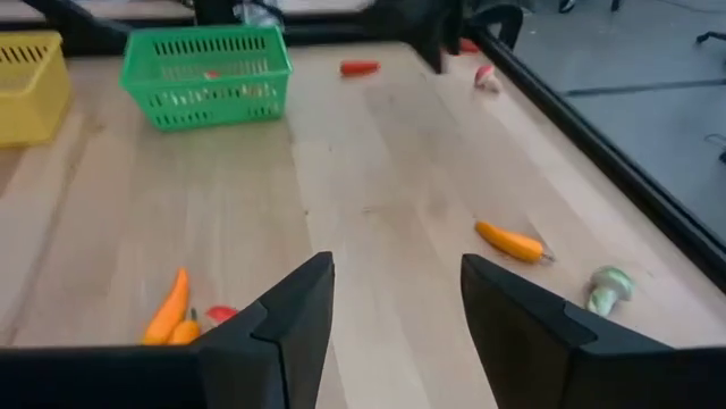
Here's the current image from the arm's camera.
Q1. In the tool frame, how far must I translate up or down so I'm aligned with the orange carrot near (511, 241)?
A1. down: 7.0 cm

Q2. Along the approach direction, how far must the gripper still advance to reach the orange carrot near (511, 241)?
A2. ~16.4 cm

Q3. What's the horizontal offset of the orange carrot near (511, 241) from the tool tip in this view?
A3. right: 10.3 cm

